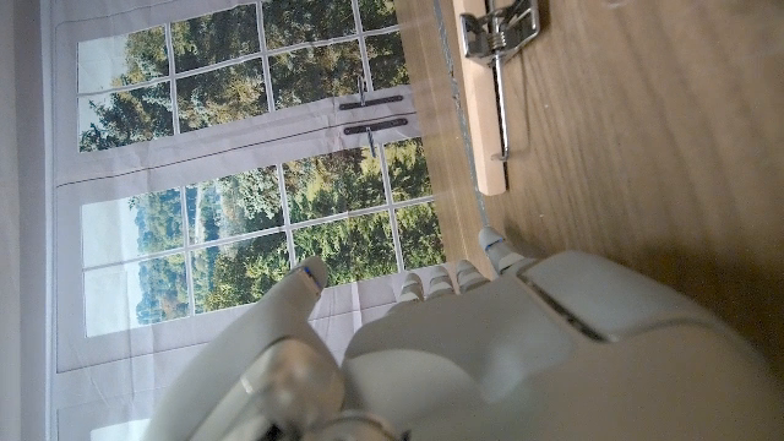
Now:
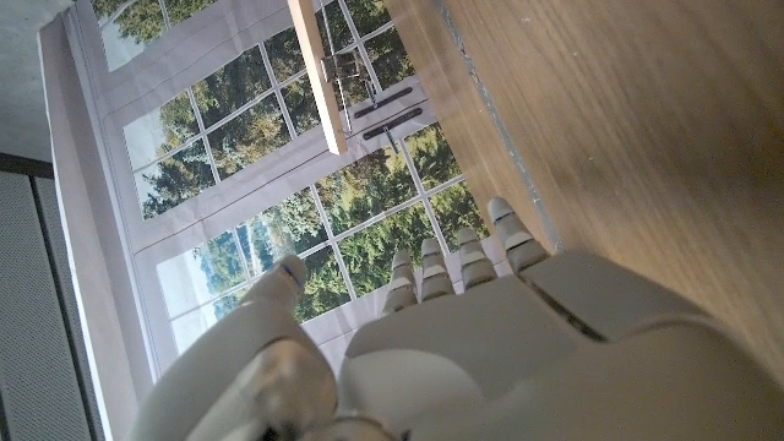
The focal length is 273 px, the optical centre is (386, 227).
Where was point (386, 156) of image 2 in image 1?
[362, 156]
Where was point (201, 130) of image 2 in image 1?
[171, 73]
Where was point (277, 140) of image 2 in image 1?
[253, 107]
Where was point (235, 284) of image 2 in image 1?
[170, 248]
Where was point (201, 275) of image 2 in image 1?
[133, 228]
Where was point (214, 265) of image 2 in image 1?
[151, 221]
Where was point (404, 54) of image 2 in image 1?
[403, 62]
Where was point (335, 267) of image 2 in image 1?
[284, 256]
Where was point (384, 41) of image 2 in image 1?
[386, 42]
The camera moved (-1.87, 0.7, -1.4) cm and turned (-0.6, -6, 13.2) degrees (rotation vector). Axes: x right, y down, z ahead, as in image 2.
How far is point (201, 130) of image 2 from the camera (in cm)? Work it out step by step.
In image 1: (171, 73)
Lens distortion: small, but non-square pixels can throw off triangulation
Estimated depth ≈ 62.9 cm
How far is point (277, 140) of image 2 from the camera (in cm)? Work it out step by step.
In image 1: (253, 107)
Lens distortion: small, but non-square pixels can throw off triangulation
Estimated depth ≈ 58.8 cm
